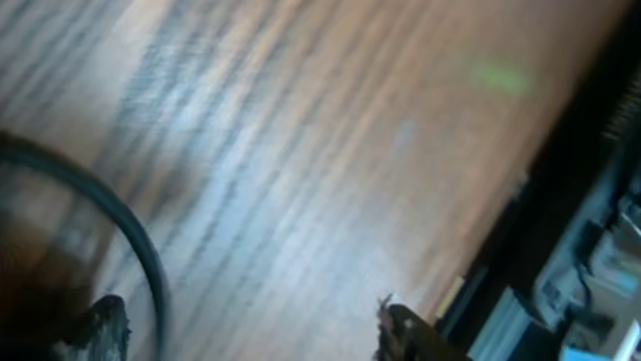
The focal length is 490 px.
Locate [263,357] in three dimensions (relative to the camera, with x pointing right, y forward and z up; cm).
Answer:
(-1.7, 14.8, -5.3)

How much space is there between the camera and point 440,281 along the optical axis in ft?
0.735

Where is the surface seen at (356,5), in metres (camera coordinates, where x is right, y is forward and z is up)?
(0.008, 0.117, 0.042)

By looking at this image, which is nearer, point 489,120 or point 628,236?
point 489,120

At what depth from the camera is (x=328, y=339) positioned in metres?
0.172

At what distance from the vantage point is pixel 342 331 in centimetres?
17.7

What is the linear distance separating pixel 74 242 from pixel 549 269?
0.205 m

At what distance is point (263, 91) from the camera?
107 millimetres

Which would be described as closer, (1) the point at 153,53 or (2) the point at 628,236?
(1) the point at 153,53

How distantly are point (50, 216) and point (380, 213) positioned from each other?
10.6 centimetres

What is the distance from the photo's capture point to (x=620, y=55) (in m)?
0.260

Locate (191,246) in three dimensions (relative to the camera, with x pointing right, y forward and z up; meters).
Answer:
(-0.029, 0.109, -0.015)

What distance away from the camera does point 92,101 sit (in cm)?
7.9

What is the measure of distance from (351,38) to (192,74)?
4.6 centimetres

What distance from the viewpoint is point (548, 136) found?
24.9 centimetres

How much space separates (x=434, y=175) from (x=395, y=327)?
10.2 centimetres

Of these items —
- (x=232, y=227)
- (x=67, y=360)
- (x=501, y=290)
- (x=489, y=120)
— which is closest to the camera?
(x=67, y=360)

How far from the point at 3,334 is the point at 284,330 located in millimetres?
83

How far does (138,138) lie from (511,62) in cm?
15.1

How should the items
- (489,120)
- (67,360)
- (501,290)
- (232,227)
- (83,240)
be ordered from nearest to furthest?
(67,360) < (83,240) < (232,227) < (489,120) < (501,290)

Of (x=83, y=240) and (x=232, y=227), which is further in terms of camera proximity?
(x=232, y=227)

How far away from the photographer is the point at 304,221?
0.137 m

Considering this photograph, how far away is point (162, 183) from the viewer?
3.81 inches
